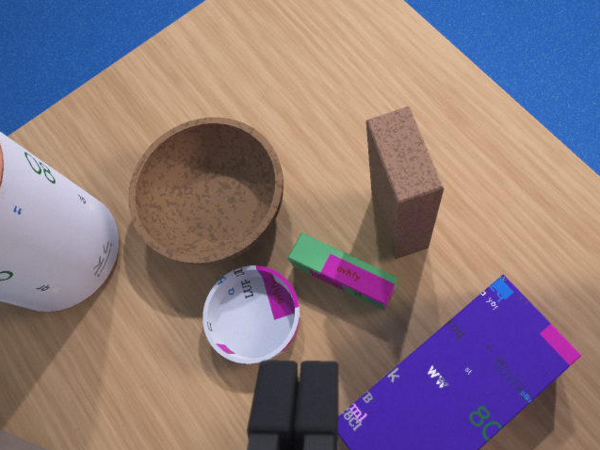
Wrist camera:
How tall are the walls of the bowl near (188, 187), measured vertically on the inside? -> 3 centimeters
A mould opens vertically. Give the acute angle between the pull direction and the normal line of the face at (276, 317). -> 0 deg
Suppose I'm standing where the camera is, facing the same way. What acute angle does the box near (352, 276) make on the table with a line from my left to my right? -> 28 deg
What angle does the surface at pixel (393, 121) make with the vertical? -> 90 deg
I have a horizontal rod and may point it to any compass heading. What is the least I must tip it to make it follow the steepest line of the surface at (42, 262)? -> 90 deg
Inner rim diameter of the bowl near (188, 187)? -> 8 centimeters
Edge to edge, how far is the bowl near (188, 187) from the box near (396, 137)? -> 5 centimeters
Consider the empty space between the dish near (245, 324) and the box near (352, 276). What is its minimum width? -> 1 centimeter
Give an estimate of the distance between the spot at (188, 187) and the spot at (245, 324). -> 9 centimeters
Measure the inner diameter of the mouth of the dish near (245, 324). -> 5 centimeters
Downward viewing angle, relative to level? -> 69 deg
